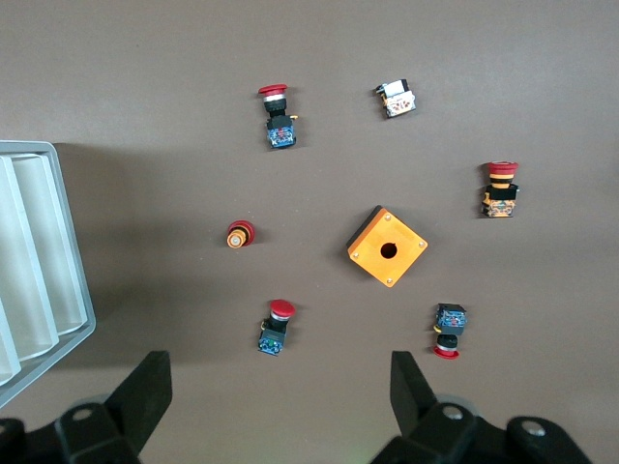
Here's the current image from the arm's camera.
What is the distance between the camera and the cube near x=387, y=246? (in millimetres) about 500 mm
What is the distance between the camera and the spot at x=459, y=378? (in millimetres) about 604 mm
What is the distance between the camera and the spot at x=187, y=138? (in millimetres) about 517 mm
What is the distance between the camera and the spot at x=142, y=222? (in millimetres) about 545 mm
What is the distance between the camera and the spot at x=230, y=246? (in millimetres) about 552 mm
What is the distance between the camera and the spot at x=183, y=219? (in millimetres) about 543 mm
